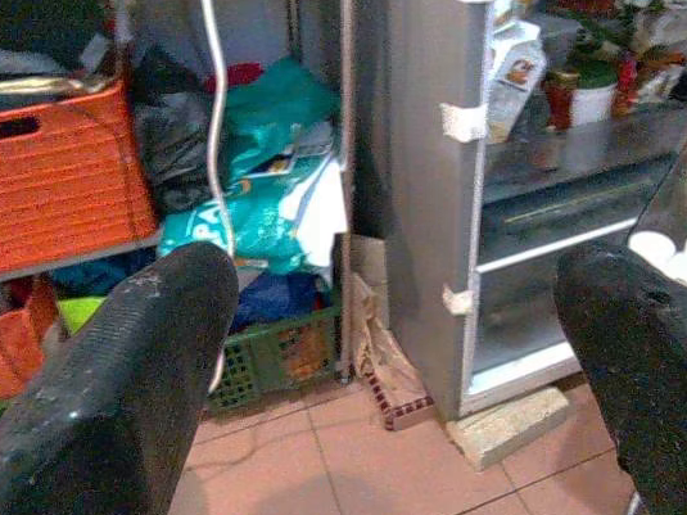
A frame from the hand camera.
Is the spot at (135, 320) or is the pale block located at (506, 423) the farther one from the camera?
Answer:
the pale block located at (506, 423)
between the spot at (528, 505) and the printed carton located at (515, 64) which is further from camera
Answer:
the spot at (528, 505)
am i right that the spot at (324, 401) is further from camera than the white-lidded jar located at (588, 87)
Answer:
yes
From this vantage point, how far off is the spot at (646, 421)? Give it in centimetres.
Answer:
7.1 cm
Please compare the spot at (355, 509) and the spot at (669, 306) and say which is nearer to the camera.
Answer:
the spot at (669, 306)
